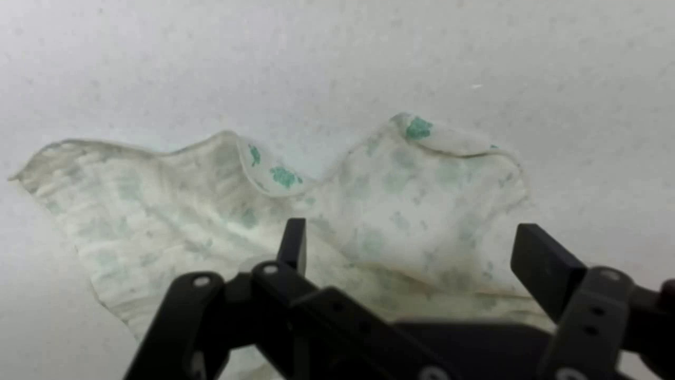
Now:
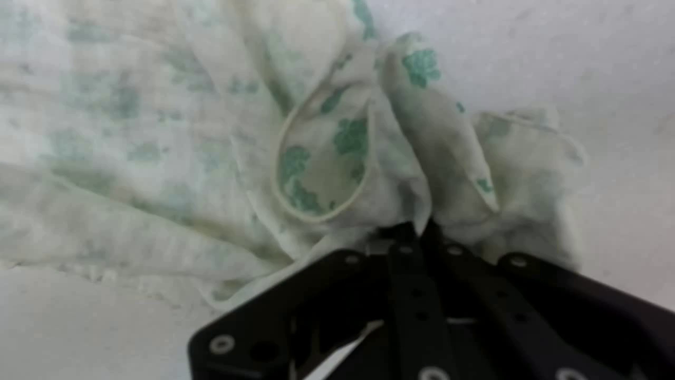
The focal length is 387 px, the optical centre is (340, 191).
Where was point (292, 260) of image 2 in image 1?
out of view
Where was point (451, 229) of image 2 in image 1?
moved
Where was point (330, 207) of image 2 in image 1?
out of view
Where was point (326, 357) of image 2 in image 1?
on the gripper
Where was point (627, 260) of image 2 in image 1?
out of view
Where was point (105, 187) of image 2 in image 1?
out of view
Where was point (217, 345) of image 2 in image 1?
on the gripper
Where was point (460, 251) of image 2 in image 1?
on the gripper
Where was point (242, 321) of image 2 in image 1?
on the gripper
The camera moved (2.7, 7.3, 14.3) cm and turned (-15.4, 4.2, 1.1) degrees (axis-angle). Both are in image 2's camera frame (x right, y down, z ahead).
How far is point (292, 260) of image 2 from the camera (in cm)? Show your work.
Same point in image 1: out of view, so can't triangulate
Estimated depth ≈ 16.5 cm
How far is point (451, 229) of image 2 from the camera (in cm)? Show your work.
Same point in image 1: it moved, so can't triangulate
Estimated depth ≈ 14.3 cm
